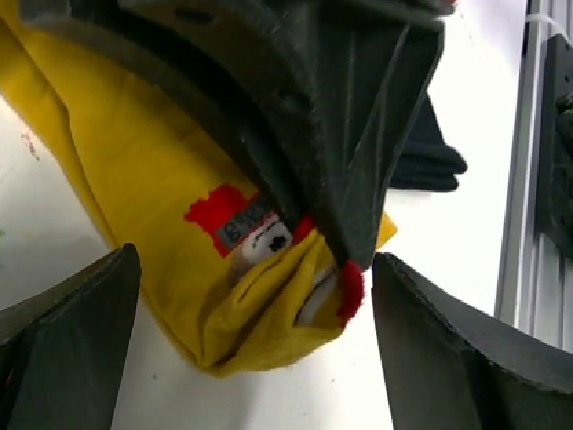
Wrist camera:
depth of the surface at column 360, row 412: 0.208 metres.
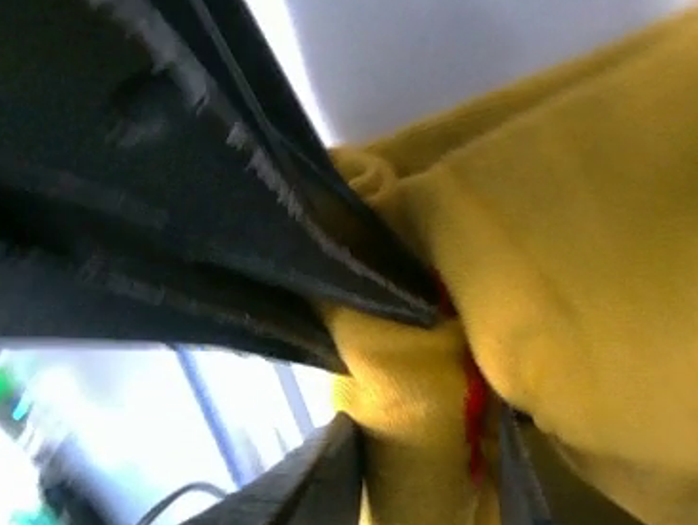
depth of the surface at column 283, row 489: 0.101 metres.
